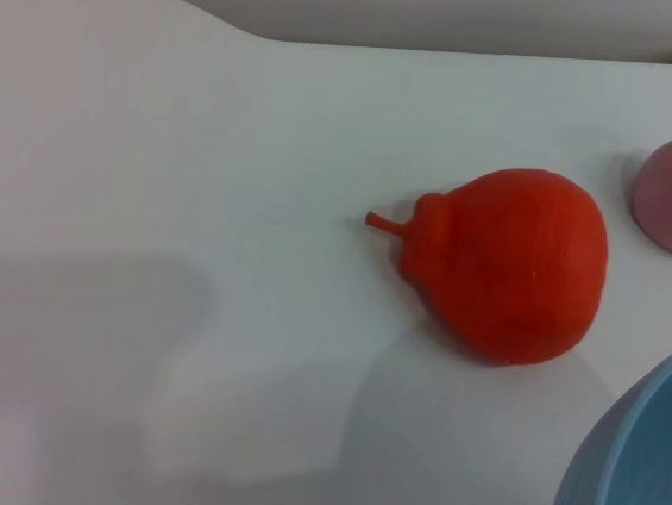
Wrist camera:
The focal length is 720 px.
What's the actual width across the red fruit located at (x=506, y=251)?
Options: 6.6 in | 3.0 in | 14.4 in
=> 3.0 in
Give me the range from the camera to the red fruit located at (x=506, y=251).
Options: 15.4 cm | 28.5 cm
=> 28.5 cm
